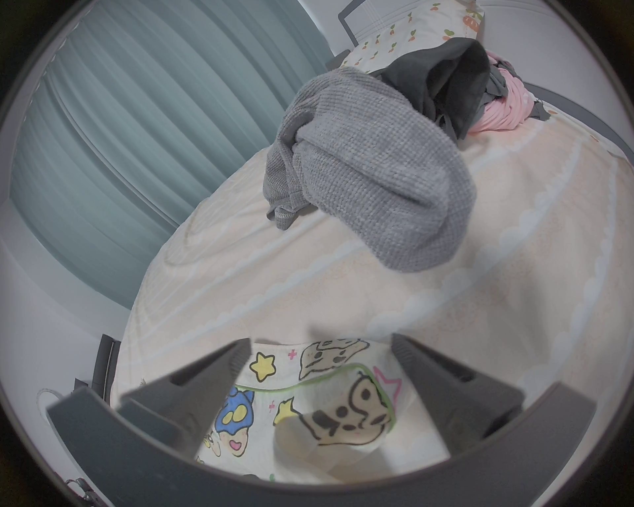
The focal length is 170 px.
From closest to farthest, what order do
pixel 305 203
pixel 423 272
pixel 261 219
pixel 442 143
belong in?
pixel 442 143 → pixel 423 272 → pixel 305 203 → pixel 261 219

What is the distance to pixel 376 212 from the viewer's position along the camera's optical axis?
0.091m

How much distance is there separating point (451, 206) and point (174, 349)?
38.6cm

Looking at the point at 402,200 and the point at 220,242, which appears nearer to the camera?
the point at 402,200

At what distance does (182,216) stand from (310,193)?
146.1cm

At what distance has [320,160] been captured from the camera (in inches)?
4.40

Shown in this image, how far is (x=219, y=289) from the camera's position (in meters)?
0.232

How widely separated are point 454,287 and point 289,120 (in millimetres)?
208

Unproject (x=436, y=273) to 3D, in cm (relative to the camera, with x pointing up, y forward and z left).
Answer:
(-1.4, 10.2, -8.2)

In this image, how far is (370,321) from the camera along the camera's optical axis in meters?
0.108

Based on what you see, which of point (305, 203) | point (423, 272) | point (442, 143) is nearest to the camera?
point (442, 143)

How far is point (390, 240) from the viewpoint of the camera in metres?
0.089

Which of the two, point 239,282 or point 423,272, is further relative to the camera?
point 239,282

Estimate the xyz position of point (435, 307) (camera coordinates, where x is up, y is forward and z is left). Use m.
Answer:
(-0.034, 0.092, -0.075)

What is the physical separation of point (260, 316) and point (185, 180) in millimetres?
1330

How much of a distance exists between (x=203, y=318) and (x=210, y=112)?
1235 mm

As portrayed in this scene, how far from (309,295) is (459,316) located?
4.46 inches

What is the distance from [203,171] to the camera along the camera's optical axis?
990 millimetres

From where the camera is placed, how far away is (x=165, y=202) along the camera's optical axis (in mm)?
1001

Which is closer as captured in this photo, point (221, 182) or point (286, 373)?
point (286, 373)

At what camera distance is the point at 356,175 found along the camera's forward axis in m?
0.095

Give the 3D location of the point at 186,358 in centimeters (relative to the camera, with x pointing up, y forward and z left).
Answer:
(-14.9, 18.2, 18.5)

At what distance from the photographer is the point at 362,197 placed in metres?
0.094
